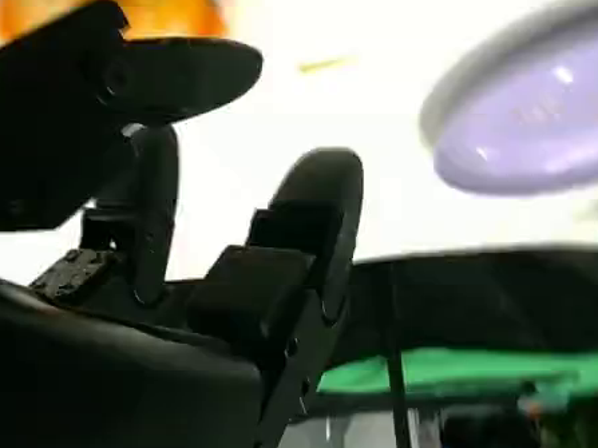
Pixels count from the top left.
Depth estimate for point column 410, row 312, please. No need to be exact.

It's about 35 inches away.

Need the closer of point column 537, row 123 and point column 410, row 16 to the camera.

The nearer one is point column 410, row 16.

Distance of point column 410, row 16 relative to point column 582, row 359? No need to be exact.

About 34 inches.

quick check: point column 582, row 359 or point column 385, row 138 closer to cam?

That's point column 385, row 138.

How far is it from point column 385, row 138 over to point column 264, row 146? No need to be exact.

roughly 3 inches

Report the depth value at point column 264, row 146. No need to be exact.

Roughly 14 inches.

What's the as-the-crow-flies distance from point column 466, row 158 to point column 410, row 312? No need to be exact.

It's about 21 inches.

How far from the camera would you say point column 466, row 158 is? No need to be exact.

I'd estimate 15 inches.

